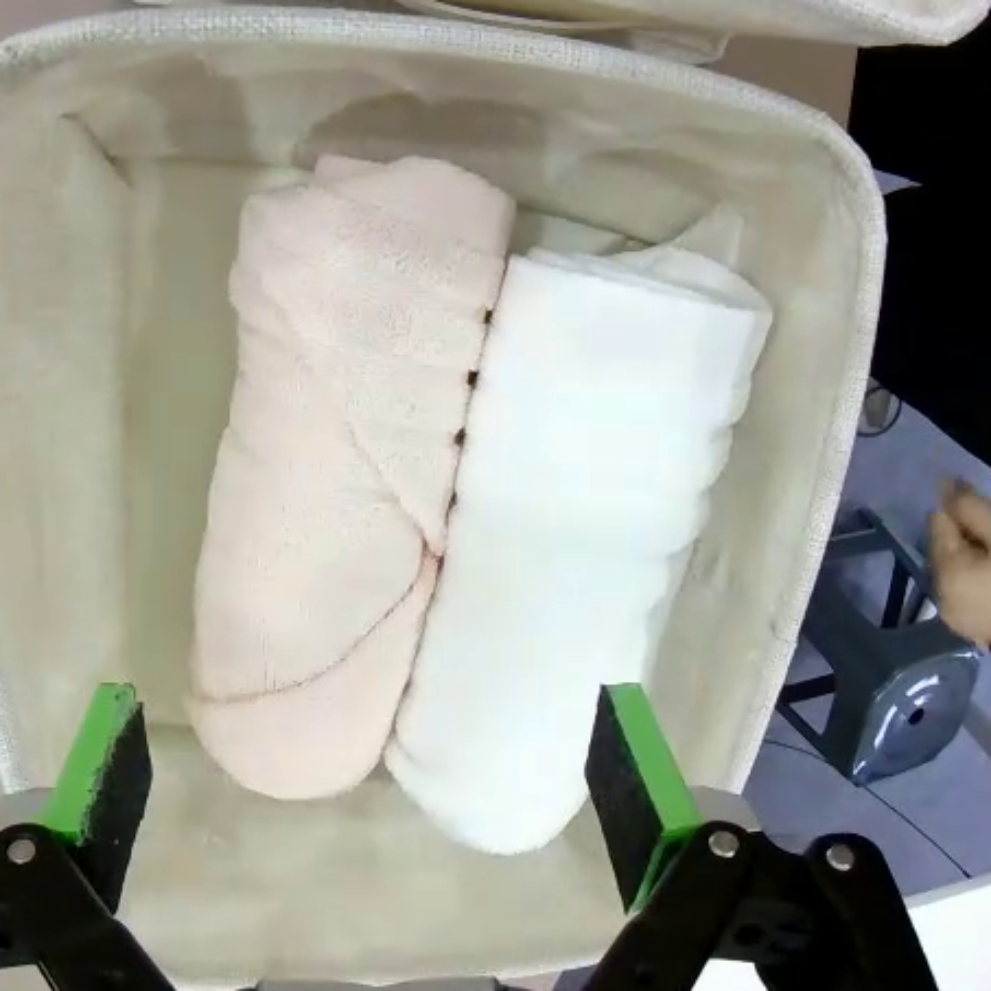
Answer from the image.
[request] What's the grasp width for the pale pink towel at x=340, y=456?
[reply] ~71 mm.
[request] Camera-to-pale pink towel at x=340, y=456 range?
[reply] ~215 mm.
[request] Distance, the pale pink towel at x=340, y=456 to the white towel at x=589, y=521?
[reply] ~73 mm.
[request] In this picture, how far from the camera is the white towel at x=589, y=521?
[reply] ~220 mm.
